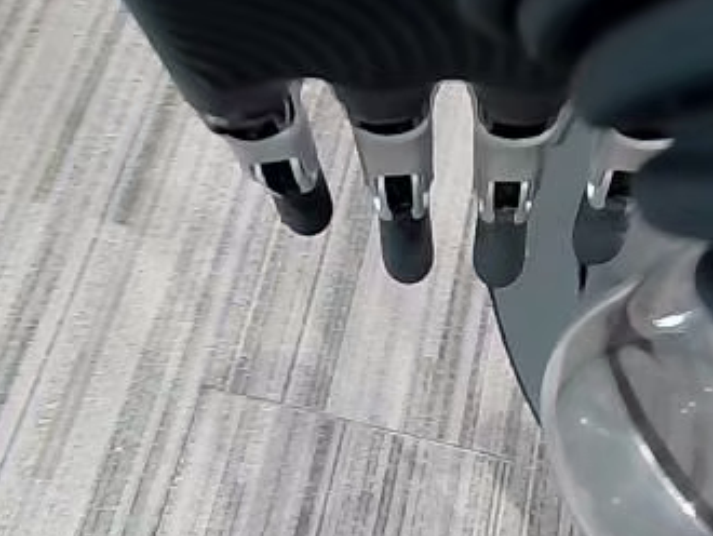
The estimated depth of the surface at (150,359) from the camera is 629 mm.
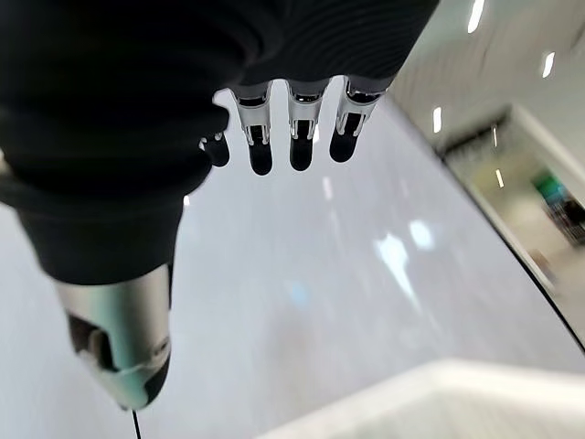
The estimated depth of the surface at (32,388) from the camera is 485 mm.
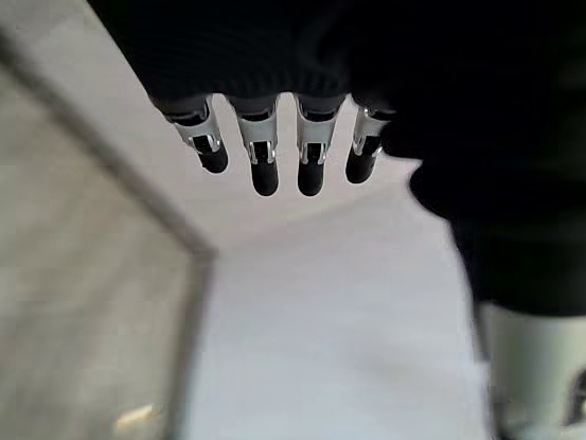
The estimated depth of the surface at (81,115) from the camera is 941 mm.
